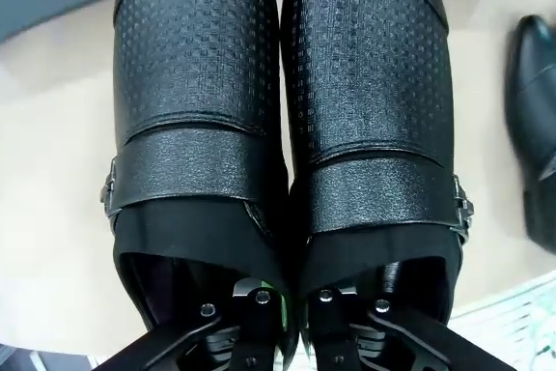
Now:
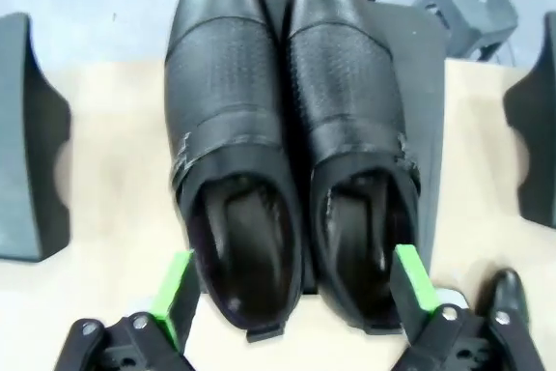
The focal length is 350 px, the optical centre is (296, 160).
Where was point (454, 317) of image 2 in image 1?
on the gripper
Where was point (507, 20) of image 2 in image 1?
out of view
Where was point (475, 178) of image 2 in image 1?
out of view
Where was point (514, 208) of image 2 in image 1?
out of view
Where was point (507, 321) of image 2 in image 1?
on the gripper
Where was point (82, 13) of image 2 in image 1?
out of view
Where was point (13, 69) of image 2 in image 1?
out of view
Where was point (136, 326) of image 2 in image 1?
on the gripper
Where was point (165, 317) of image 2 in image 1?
on the gripper
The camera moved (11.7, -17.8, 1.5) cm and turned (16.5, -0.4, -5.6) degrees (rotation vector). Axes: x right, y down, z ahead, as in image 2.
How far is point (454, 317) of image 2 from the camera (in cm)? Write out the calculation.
In image 1: it moves with the camera, so can't triangulate
Depth by eye: about 8.8 cm
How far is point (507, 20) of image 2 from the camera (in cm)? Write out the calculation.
In image 1: out of view, so can't triangulate
Depth by eye: about 97.8 cm
